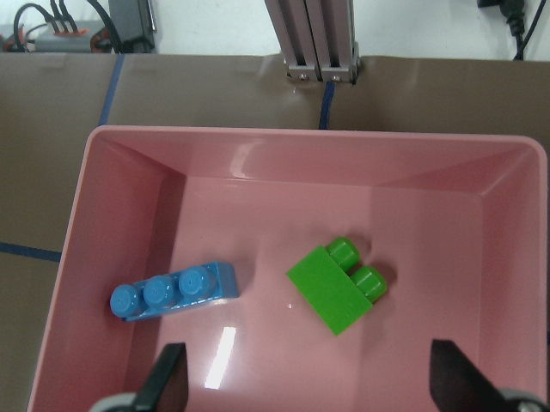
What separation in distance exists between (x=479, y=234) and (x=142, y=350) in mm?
316

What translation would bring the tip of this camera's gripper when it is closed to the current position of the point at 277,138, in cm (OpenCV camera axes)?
(-1.2, -10.6, 12.4)

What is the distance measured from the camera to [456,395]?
0.402 ft

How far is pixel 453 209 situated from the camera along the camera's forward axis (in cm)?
33.9

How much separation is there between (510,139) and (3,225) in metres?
0.49

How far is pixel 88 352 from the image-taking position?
1.074ft

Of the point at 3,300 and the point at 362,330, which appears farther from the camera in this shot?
the point at 3,300

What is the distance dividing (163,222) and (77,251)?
0.10m

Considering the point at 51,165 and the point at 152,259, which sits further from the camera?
the point at 51,165

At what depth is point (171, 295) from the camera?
0.32m

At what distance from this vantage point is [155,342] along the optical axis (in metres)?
0.37

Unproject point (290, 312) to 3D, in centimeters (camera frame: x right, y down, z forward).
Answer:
(1.2, 9.3, 35.1)

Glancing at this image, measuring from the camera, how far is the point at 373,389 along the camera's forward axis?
324 mm

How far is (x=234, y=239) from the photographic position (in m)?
0.38

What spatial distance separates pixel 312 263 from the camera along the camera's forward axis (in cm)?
32.3

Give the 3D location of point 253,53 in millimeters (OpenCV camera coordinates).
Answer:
(-29, -191, 502)

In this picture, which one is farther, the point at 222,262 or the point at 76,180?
the point at 76,180

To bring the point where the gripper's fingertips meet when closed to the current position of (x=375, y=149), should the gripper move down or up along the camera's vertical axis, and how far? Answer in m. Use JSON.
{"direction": "up", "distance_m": 0.097}

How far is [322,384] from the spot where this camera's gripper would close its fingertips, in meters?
0.20

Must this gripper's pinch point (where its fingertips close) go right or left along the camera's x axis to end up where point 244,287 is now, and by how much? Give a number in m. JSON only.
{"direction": "left", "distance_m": 0.041}

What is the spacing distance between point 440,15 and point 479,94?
0.523 ft

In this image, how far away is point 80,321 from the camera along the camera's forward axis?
1.039 ft

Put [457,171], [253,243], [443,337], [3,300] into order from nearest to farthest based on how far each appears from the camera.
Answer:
[457,171]
[443,337]
[253,243]
[3,300]

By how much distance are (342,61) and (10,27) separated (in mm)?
517

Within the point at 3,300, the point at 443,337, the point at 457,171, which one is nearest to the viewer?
the point at 457,171

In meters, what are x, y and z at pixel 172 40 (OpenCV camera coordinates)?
(-0.140, -0.223, 0.537)

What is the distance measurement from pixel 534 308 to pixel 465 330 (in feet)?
0.33
